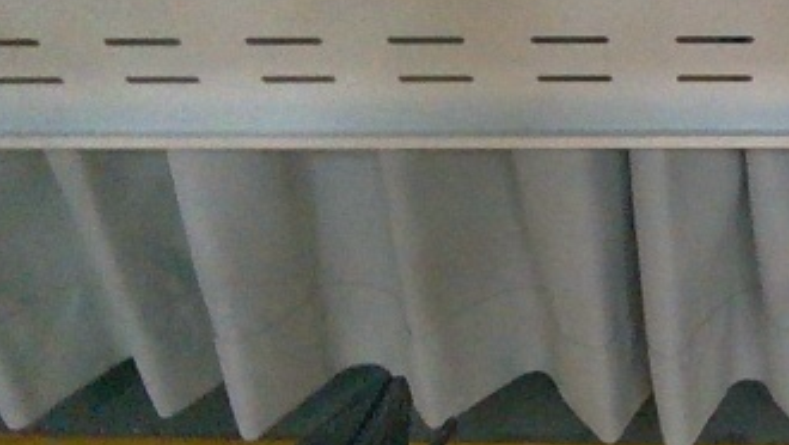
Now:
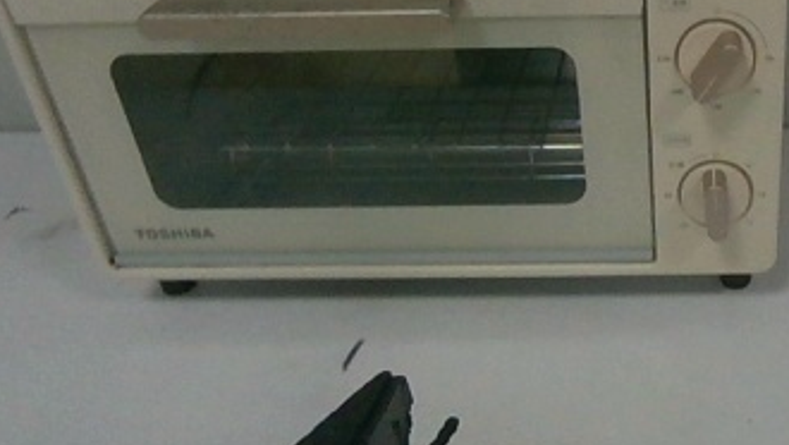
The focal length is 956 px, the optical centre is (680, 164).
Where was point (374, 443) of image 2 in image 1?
on the gripper
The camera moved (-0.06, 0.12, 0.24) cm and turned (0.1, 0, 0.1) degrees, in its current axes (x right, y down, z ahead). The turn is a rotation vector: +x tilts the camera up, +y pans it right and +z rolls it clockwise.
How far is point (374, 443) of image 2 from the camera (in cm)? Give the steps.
Match in image 1: it moves with the camera, so can't triangulate
Depth ≈ 8.9 cm
